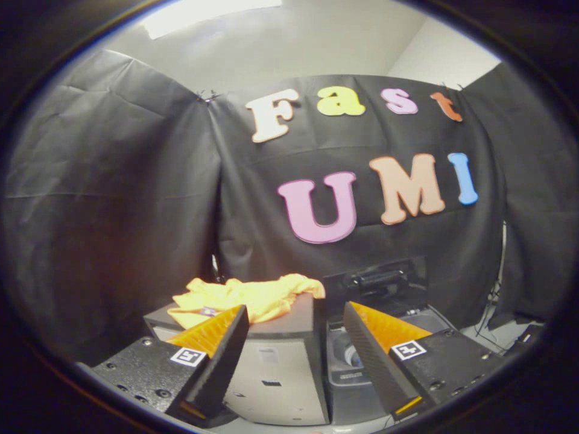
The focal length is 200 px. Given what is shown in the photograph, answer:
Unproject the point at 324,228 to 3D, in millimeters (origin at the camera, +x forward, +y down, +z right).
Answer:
(770, 53, 139)

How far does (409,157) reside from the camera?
73.0cm

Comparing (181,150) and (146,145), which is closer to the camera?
(146,145)

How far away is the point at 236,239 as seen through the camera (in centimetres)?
77.3

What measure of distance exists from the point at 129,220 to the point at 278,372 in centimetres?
59.3

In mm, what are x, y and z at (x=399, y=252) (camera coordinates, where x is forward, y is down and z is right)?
(736, 171, 467)

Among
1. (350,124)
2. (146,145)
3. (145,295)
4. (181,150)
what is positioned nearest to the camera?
(145,295)

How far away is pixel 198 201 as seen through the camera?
0.70 metres

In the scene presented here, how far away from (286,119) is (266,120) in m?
0.09

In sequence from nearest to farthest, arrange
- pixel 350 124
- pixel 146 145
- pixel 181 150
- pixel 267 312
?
pixel 267 312 < pixel 146 145 < pixel 181 150 < pixel 350 124

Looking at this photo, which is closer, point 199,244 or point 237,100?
point 199,244

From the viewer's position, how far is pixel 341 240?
0.77 m

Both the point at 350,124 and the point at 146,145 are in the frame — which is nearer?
the point at 146,145

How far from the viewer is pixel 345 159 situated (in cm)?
76.3

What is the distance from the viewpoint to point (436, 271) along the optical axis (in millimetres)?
710

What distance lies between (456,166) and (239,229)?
1.11 meters

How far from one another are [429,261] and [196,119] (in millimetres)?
1303

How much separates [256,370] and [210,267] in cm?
52.7

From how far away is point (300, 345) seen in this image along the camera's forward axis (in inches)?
10.28

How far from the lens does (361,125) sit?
29.83 inches

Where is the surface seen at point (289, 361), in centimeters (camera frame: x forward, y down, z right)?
(26.3, 29.6, -0.4)

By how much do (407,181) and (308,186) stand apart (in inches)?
16.96

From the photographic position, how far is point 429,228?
719 millimetres
